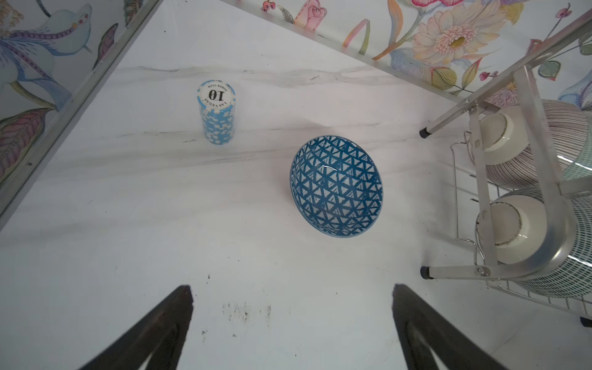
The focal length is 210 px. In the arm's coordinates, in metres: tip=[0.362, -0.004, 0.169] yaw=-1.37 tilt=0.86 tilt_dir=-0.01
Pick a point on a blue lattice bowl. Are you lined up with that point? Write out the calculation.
Blue lattice bowl: at (336, 185)
Going straight down, the gripper lands at: (259, 280)
Offset right in the picture ≈ 0.100 m
Offset up in the picture ≈ 0.112 m
Picture right, in the arm's axes = (cos(yaw), sin(yaw)) = (cos(-1.37), sin(-1.37)) = (0.199, -0.980)
Picture up, in the arm's axes = (-sin(yaw), cos(yaw)) = (0.980, 0.199)
Move = offset right × picture right + offset up × picture up = 0.100 × (0.199, -0.980) + 0.112 × (0.980, 0.199) = (0.130, -0.076) m
New position = tip + move = (0.362, -0.004) + (0.130, -0.076) = (0.492, -0.080) m
Length of the move = √(0.130² + (-0.076)²) = 0.151 m
Lined up (within 0.02 m)? 0.151 ≥ 0.02, so no
